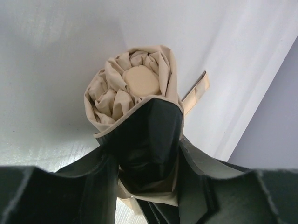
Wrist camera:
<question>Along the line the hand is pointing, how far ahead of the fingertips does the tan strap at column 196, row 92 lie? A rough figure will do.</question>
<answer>Roughly 9 centimetres ahead of the tips.</answer>
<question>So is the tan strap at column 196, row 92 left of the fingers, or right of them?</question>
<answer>Pretty sure it's right.</answer>
